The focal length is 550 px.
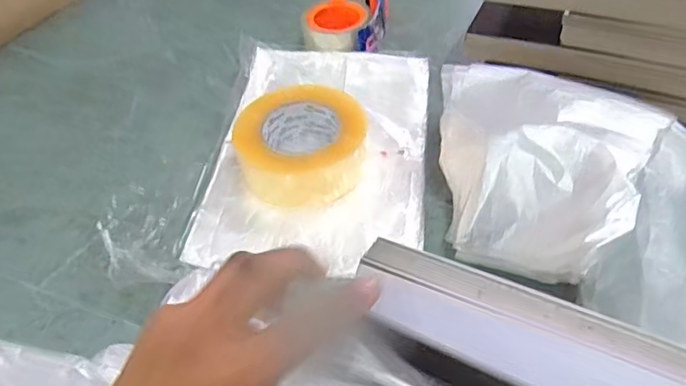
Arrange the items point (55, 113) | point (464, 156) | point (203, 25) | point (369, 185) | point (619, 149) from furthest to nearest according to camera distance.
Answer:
1. point (203, 25)
2. point (55, 113)
3. point (369, 185)
4. point (464, 156)
5. point (619, 149)

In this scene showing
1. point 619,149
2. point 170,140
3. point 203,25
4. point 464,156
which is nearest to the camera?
point 619,149

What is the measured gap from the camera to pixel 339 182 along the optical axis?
21.95 inches

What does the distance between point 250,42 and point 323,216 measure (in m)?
0.295

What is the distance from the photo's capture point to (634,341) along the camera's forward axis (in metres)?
0.265

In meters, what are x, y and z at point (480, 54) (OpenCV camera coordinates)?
(0.155, -0.155, 0.603)

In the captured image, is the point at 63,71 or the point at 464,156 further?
the point at 63,71

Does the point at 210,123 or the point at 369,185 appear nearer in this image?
the point at 369,185

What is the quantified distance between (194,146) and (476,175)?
0.326m

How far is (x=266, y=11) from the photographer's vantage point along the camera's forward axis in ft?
2.921

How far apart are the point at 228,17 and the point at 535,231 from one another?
0.637 metres

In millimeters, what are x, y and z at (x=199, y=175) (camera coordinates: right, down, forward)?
(-147, -19, 594)

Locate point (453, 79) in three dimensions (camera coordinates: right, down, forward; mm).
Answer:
(112, -113, 542)

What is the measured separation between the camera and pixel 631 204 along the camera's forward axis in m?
0.356

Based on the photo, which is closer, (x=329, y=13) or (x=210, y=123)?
(x=210, y=123)

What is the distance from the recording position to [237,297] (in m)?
0.235

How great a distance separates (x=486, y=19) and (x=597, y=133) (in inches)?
9.20

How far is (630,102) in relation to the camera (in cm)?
45.6

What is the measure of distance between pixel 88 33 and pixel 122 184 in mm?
332

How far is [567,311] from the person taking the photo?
0.282 meters

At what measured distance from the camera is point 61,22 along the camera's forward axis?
0.845m

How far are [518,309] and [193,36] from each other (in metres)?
0.696

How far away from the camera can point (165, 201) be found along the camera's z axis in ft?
1.887
